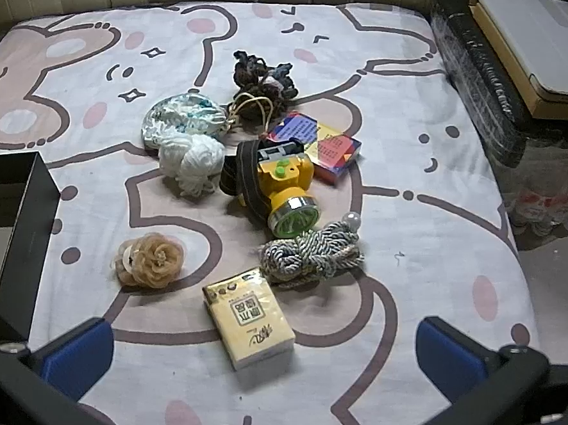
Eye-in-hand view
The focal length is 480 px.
Q: What's the yellow tissue pack at pixel (249, 319)'s width?
A: 5 cm.
Q: So how far away from us is the yellow tissue pack at pixel (249, 319) in this picture?
A: 38 cm.
Q: What's the distance from my viewpoint to the white yarn ball at pixel (192, 160)?
A: 46 cm.
